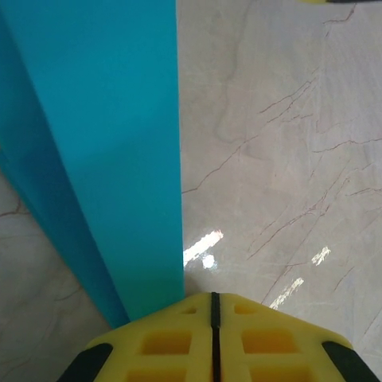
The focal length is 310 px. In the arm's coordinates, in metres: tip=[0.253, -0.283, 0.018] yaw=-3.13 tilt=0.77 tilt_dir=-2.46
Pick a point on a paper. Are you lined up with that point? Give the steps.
Paper: pixel (114, 143)
Spot straight below the gripper: (208, 306)
Offset right in the picture ~ -0.032 m
Offset up in the picture ~ 0.046 m
Picture right, in the arm's axes = (cos(yaw), sin(yaw)) = (cos(-3.13), sin(-3.13)) = (-1.000, -0.012)
Picture up, in the arm's axes = (-sin(yaw), cos(yaw)) = (0.012, -1.000)
Move = offset right * picture right + offset up * picture up = -0.032 * (-1.000, -0.012) + 0.046 * (0.012, -1.000) = (0.033, -0.046) m
Target = tip + move = (0.253, -0.283) + (0.033, -0.046) = (0.286, -0.329) m
Length of the move = sqrt(0.033**2 + (-0.046)**2) = 0.057 m
Lined up (within 0.02 m)? 0.057 >= 0.02, so no
